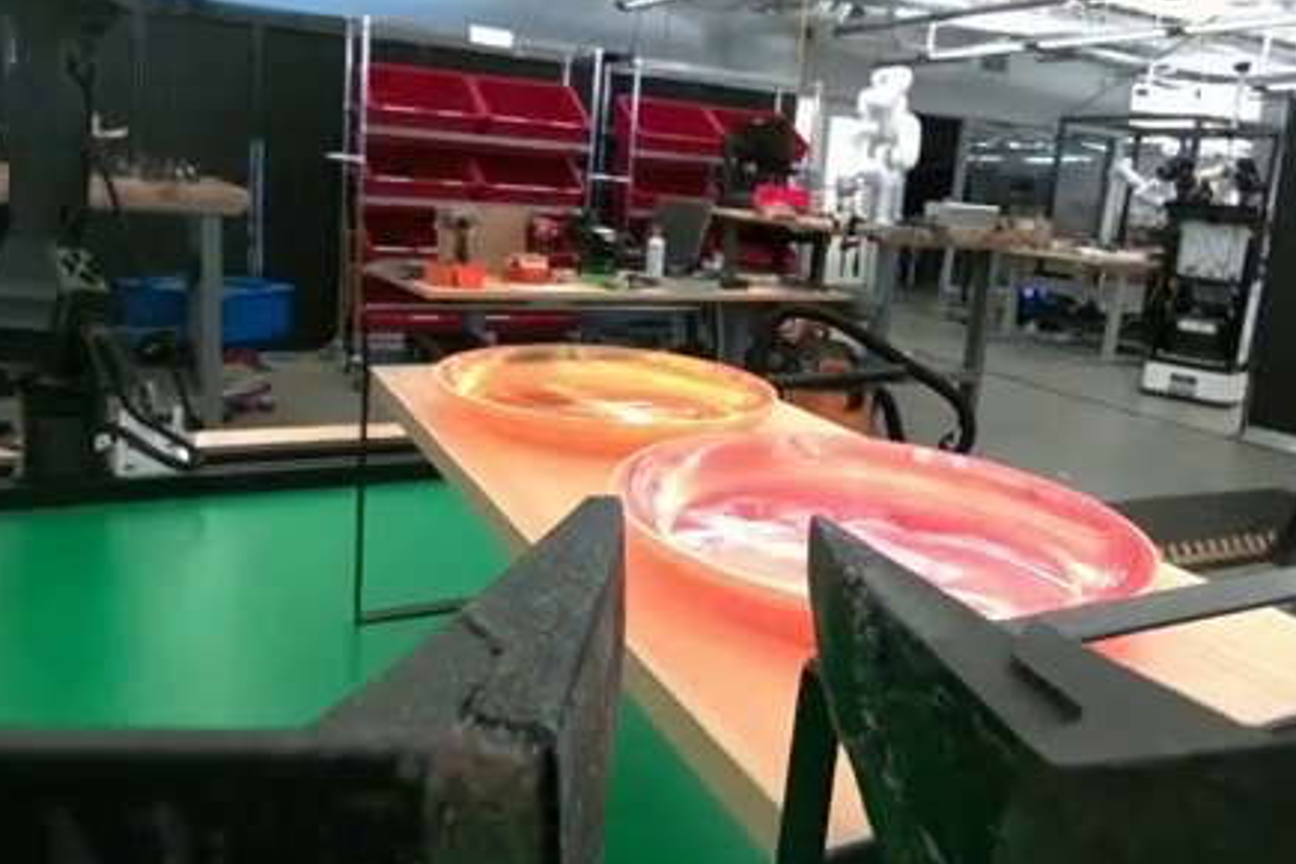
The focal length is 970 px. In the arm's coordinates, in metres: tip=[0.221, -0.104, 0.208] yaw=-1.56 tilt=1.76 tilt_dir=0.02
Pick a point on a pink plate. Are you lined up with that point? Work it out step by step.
Pink plate: at (1017, 543)
Where the gripper would land, going straight down: below the picture
Error right in the picture: about 0.119 m
Error up in the picture: about 0.178 m
Picture right, in the arm's axes = (cos(yaw), sin(yaw)) = (cos(-1.56), sin(-1.56)) = (0.011, -1.000)
Picture up, in the arm's axes = (-sin(yaw), cos(yaw)) = (1.000, 0.011)
Move = error right * picture right + error up * picture up = 0.119 * (0.011, -1.000) + 0.178 * (1.000, 0.011) = (0.179, -0.117) m
Goal = tip + move = (0.221, -0.104) + (0.179, -0.117) = (0.400, -0.221) m
Length of the move = sqrt(0.179^2 + (-0.117)^2) = 0.214 m
Lined up (within 0.02 m)? 0.214 >= 0.02, so no
